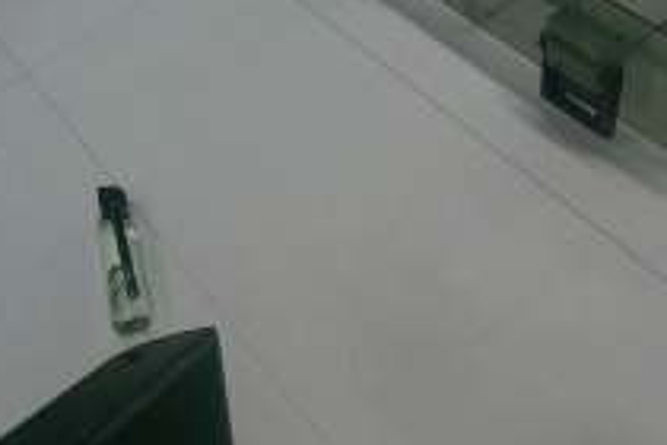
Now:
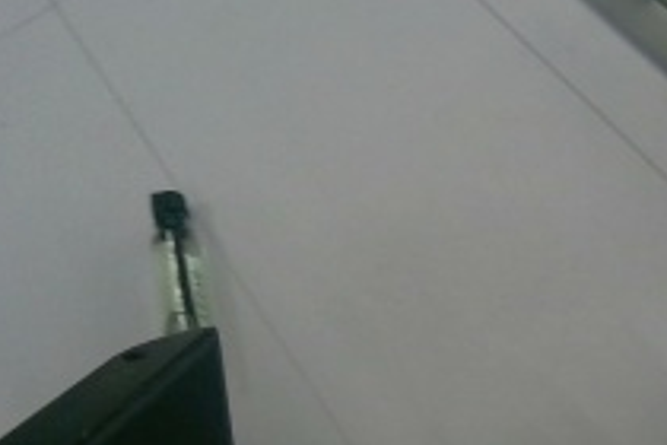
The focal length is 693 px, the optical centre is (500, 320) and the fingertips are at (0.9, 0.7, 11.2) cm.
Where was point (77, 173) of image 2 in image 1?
[42, 188]
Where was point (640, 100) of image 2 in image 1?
[469, 95]
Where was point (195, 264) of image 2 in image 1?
[134, 237]
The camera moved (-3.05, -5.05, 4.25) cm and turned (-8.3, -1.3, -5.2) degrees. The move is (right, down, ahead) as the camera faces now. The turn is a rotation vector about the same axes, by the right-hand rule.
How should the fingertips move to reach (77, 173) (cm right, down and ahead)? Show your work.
Match in image 1: (42, 188)
Lens distortion: small
With the camera's turn undone = (42, 188) rotated by (8.3, 1.3, 5.2) degrees = (64, 41)
Parallax in y = 41 - 173 = -132 px
Pixels from centre = 41 - 320 = -279 px
Depth = (focal length · move down - pixels from centre · move ahead) / parallax = (693 · (-5.05) - (-279) · 4.25) / (-132) = (-3499.65 - (-1185.75)) / (-132) = -2313.9 / (-132) = 17.5 cm
Right of the camera = (x - centre x) · depth / focal length = (77 - 500) · 17.5 / 693 = -10.7 cm
Down from the camera = (y - centre y) · depth / focal length = (173 - 320) · 17.5 / 693 = -3.7 cm
From the fingertips = (right, down, depth) - fingertips = (-10.7, -3.7, 17.5) - (0.9, 0.7, 11.2) = (-11.6, -4.4, 6.3) cm
Between the fingers? no
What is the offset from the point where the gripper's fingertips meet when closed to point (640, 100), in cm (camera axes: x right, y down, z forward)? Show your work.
Match in image 1: (469, 95)
Lens distortion: small
With the camera's turn undone = (469, 95) rotated by (8.3, 1.3, 5.2) degrees = (510, -23)
Parallax in x = 510 - 640 = -130 px
Pixels from centre = 510 - 500 = 10 px
Depth = (focal length · move right - pixels from centre · move ahead) / parallax = (693 · (-3.05) - 10 · 4.25) / (-130) = (-2113.65 - 42.5) / (-130) = -2156.15 / (-130) = 16.6 cm
Right of the camera = (x - centre x) · depth / focal length = (640 - 500) · 16.6 / 693 = 3.4 cm
Down from the camera = (y - centre y) · depth / focal length = (100 - 320) · 16.6 / 693 = -5.3 cm
From the fingertips = (right, down, depth) - fingertips = (3.4, -5.3, 16.6) - (0.9, 0.7, 11.2) = (2.5, -6.0, 5.4) cm
Between the fingers? no
